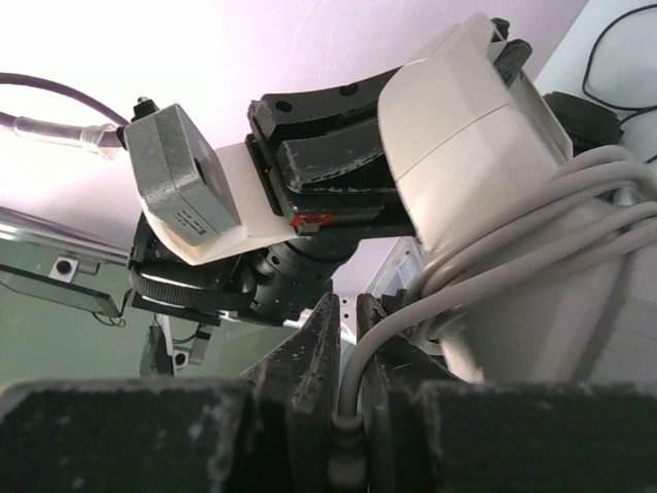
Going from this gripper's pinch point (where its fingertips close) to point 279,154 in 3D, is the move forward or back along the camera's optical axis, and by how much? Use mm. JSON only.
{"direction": "forward", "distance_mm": 44}

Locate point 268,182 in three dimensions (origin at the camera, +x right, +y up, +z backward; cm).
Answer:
(-2.7, 2.9, -20.5)

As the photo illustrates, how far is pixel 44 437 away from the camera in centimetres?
3.2

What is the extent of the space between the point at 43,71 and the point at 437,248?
28.38 inches

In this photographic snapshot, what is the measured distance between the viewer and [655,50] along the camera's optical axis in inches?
17.66

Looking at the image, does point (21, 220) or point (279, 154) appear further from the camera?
point (21, 220)

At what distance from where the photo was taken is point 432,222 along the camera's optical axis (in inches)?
4.79

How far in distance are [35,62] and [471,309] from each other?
73.6 centimetres

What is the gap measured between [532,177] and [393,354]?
2.15 inches

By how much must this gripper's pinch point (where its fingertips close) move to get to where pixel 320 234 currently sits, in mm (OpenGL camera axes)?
(-10, 23, -55)

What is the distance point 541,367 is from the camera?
0.346 ft

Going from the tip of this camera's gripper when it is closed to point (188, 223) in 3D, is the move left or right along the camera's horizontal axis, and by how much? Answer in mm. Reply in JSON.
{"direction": "left", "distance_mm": 59}

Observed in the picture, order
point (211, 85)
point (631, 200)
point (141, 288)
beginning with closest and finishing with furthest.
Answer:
point (631, 200), point (141, 288), point (211, 85)

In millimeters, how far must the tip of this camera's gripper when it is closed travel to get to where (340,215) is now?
61

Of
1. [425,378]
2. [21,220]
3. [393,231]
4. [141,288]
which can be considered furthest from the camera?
[21,220]

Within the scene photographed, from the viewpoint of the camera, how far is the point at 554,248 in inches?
3.85

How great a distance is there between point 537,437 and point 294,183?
0.163 meters

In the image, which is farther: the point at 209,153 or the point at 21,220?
the point at 21,220

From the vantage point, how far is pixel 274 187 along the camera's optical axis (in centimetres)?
19.9

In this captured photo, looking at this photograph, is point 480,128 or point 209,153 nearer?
point 480,128

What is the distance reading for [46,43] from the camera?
61.8 cm

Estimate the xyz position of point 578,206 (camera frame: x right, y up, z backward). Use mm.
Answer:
(59, 9, -101)

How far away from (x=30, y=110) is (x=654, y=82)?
81.4 cm

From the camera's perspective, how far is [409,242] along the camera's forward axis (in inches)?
32.93

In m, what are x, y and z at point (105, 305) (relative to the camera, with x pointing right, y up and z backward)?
(-0.411, -0.109, -0.832)

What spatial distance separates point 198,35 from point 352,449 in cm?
67.0

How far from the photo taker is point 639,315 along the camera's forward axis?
94 millimetres
